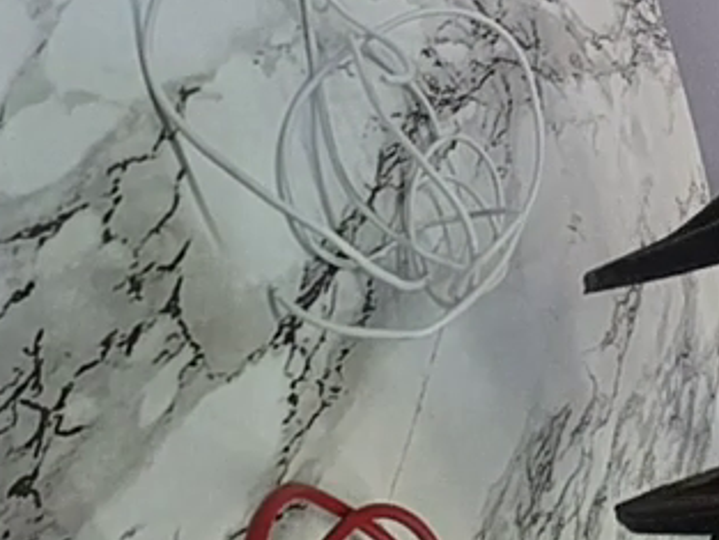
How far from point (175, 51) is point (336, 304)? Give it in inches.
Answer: approx. 2.5in
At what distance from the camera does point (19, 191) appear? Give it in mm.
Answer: approx. 110mm
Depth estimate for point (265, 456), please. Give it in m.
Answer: approx. 0.147m
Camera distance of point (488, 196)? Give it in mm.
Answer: approx. 228mm
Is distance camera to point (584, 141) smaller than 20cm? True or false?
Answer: false
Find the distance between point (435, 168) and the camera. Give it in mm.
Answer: approx. 201mm
